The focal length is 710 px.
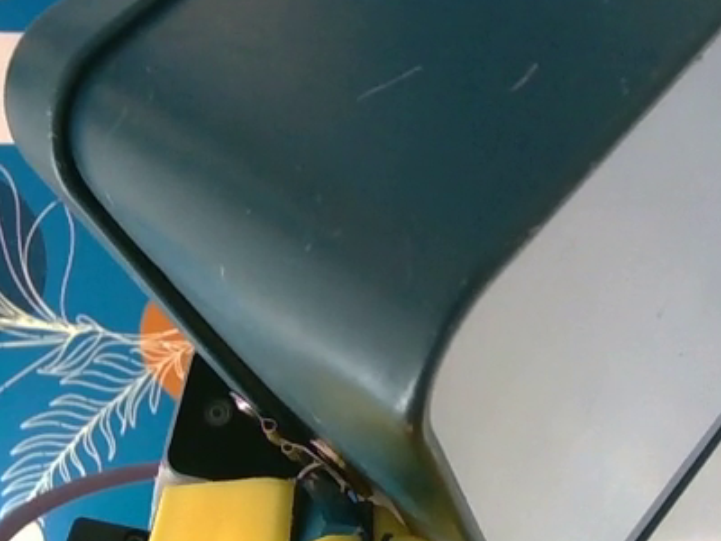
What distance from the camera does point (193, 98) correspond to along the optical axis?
7.8cm

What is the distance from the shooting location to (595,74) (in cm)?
6.6

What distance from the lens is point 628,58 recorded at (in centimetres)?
6.7

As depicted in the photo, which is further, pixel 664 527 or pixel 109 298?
pixel 109 298

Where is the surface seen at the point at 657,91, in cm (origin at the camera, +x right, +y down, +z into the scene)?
(2.7, -1.6, 6.6)

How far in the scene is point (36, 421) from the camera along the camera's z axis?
665mm

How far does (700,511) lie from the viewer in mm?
306

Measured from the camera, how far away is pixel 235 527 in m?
0.12

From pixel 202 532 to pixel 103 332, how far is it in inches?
23.61

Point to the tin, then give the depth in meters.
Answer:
(390, 125), 0.068 meters

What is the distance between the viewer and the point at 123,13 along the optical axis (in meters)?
0.09

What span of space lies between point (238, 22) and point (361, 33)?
1.9cm

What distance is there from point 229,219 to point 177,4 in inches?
1.39

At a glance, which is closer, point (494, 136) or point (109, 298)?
point (494, 136)

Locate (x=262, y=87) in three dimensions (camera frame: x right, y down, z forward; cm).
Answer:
(-1.0, -1.9, 7.6)

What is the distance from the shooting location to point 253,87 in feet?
0.25
